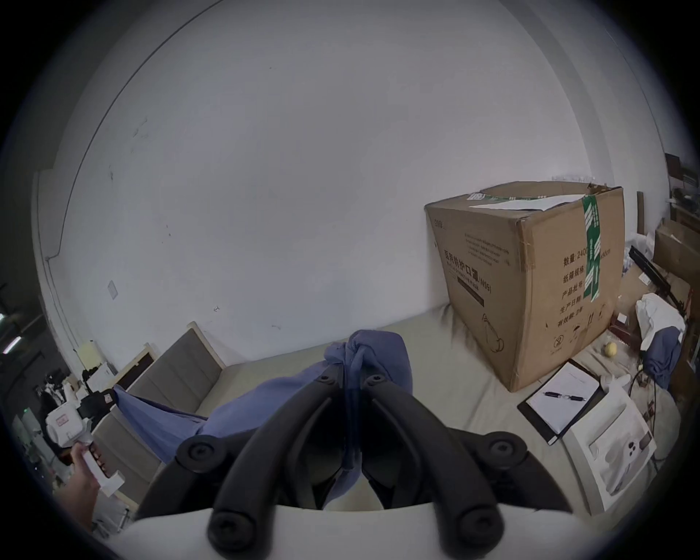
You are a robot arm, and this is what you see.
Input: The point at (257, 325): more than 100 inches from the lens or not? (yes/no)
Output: no
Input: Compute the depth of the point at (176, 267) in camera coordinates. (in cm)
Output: 100.8 centimeters
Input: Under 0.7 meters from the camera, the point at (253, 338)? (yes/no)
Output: no
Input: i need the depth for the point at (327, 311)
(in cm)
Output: 104.7 centimeters
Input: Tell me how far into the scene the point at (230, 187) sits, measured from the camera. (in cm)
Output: 84.3 centimeters
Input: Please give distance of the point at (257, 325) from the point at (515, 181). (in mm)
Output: 1597 millimeters
